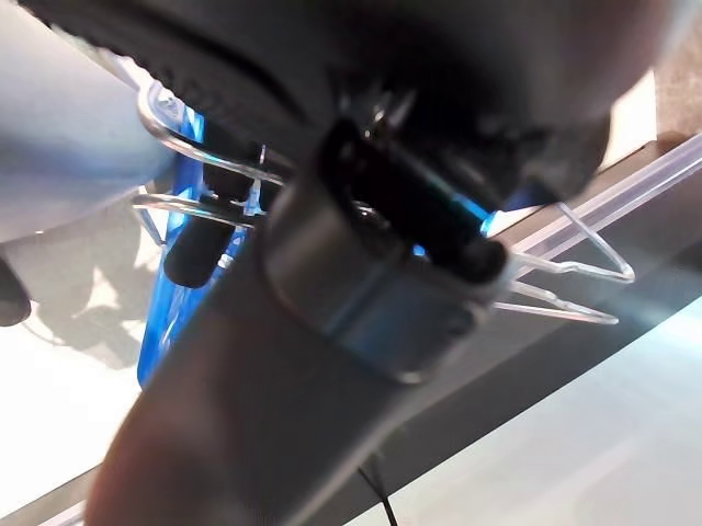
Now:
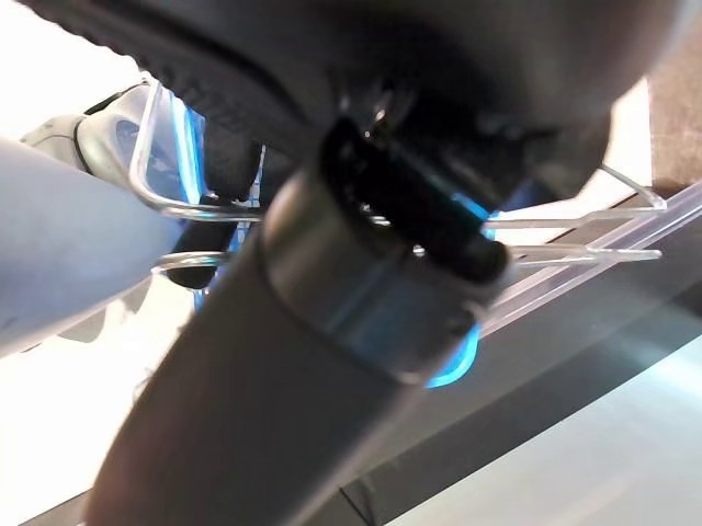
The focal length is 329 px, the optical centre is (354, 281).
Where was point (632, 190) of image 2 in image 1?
[638, 145]
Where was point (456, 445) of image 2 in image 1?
[464, 409]
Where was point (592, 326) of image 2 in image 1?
[600, 282]
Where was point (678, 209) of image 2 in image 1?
[681, 160]
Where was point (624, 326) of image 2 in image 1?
[632, 282]
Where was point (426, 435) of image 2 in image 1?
[433, 400]
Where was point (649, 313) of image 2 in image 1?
[657, 269]
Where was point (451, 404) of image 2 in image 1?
[458, 367]
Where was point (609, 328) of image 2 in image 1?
[617, 285]
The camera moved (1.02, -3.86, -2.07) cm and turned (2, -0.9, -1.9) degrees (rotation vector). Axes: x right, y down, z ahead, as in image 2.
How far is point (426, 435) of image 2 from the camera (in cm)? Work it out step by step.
Same point in image 1: (433, 400)
Lens distortion: small
Corrected for the turn = (433, 400) rotated by (-2, 0.9, 1.9) degrees = (435, 416)
Parallax in y = 416 - 435 = -19 px
Pixels from centre = 416 - 281 = 135 px
Depth = (focal length * move down - pixels from centre * move ahead) / parallax = (329 * (-3.86) - 135 * (-2.07)) / (-19) = (-1269.94 - (-279.45)) / (-19) = -990.49 / (-19) = 52.1 cm
